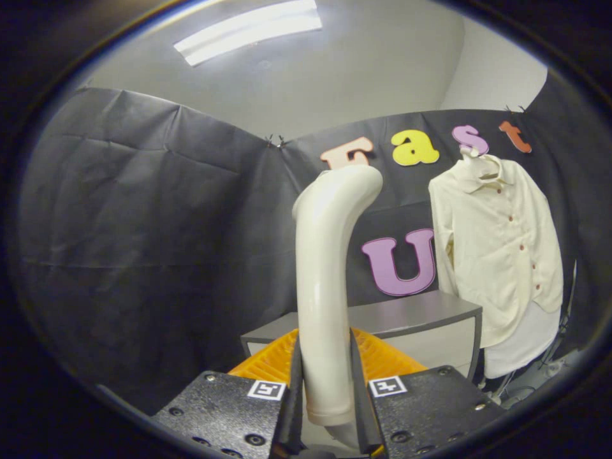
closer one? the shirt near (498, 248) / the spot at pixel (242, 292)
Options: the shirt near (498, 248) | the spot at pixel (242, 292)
the shirt near (498, 248)
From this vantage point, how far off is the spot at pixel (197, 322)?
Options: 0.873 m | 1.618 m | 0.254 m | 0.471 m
0.471 m
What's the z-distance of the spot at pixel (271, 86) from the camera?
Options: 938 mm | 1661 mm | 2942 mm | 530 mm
1661 mm
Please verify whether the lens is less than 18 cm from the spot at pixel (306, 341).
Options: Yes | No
Yes
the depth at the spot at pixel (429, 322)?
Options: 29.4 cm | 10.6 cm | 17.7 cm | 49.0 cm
29.4 cm
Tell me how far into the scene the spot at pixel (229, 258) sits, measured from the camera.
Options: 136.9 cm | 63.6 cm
63.6 cm
